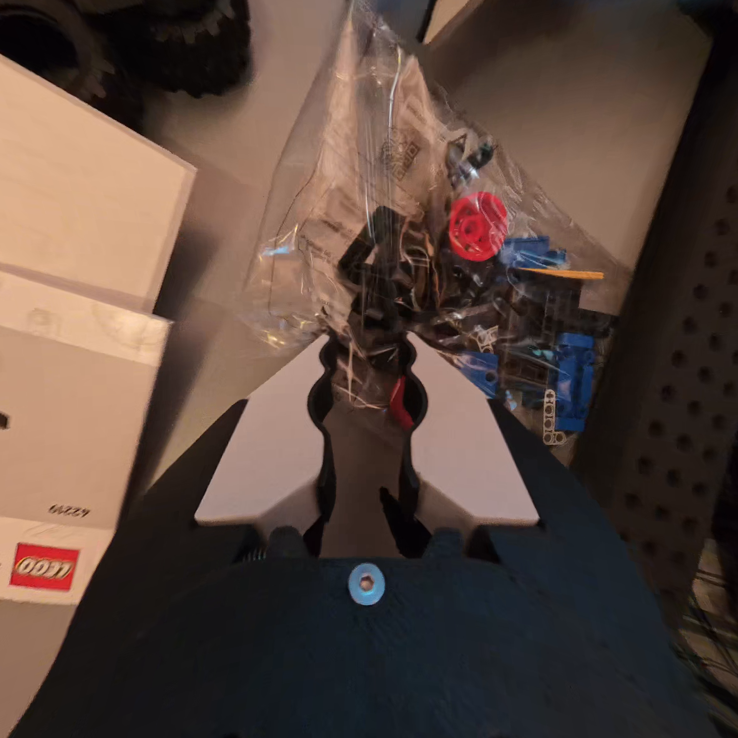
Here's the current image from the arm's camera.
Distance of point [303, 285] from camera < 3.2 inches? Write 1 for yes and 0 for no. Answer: 0
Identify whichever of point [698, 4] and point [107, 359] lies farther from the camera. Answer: point [698, 4]
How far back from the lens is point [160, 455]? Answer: approx. 5.4 inches
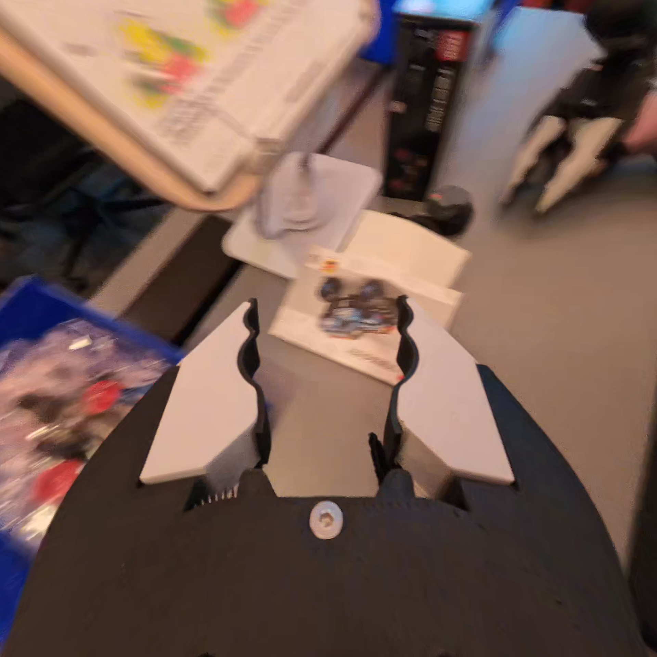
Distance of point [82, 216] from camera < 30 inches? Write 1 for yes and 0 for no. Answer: 0
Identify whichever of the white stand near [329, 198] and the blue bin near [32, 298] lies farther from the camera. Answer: the white stand
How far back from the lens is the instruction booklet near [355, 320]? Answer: approx. 13.0 inches
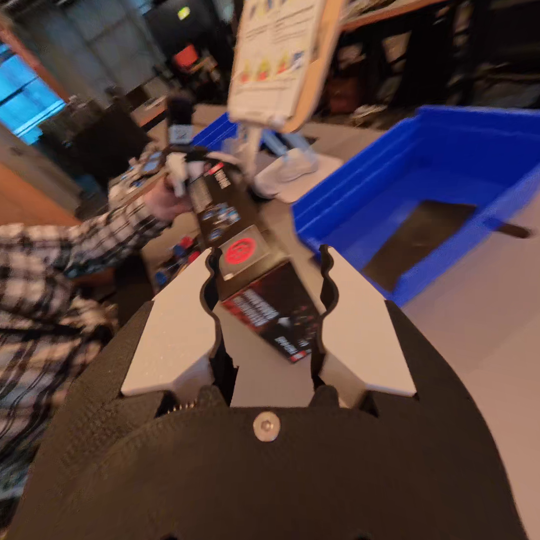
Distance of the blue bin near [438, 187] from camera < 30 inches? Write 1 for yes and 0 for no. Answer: 1
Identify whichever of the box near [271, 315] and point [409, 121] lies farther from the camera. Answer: point [409, 121]
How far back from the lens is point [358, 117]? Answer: approx. 80.6 inches
